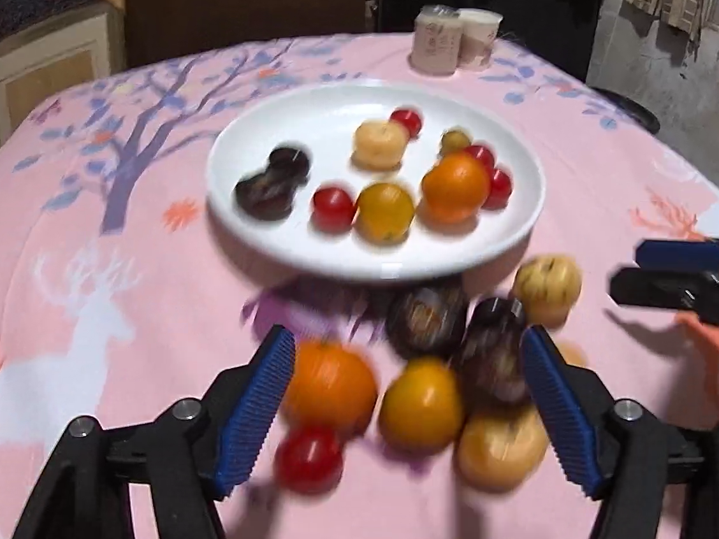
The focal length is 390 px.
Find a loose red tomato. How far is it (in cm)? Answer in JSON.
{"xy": [309, 460], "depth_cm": 13.6}
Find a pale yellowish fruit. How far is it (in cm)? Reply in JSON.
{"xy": [378, 143], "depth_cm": 29.4}
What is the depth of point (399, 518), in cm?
14.0
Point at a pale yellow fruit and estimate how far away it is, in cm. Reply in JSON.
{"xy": [547, 288], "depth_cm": 21.0}
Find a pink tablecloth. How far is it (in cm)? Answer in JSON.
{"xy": [94, 387], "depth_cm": 15.3}
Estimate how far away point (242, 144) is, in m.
0.294
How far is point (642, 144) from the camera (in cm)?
42.4
